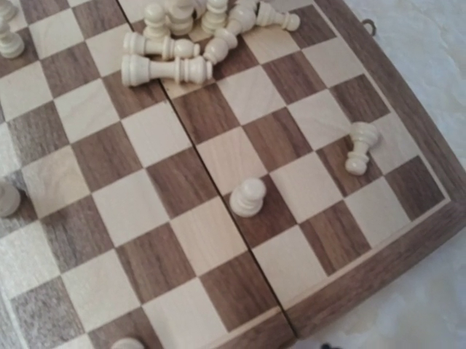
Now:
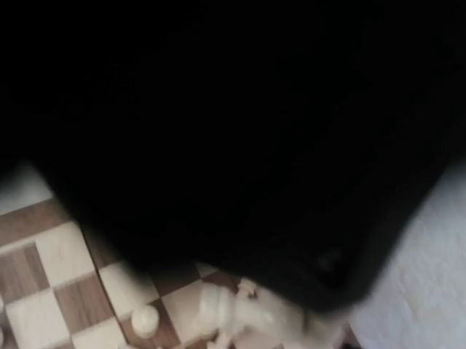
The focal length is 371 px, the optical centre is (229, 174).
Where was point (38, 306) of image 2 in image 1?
[58, 21]
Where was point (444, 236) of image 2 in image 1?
out of view
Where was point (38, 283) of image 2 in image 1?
[59, 6]
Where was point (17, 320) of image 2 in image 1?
[37, 33]
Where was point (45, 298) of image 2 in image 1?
[64, 15]
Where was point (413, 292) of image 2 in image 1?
[457, 52]
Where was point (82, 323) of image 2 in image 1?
[96, 29]
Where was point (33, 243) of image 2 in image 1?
out of view
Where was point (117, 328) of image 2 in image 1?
[129, 30]
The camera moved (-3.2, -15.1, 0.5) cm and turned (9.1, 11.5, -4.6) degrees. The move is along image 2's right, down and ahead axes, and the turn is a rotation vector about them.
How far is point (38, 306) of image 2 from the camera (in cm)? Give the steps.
In image 1: (58, 21)
Lens distortion: too large to triangulate
Estimated depth ≈ 19.5 cm
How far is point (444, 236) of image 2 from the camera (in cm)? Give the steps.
In image 1: out of view, so can't triangulate
Estimated depth ≈ 35.6 cm
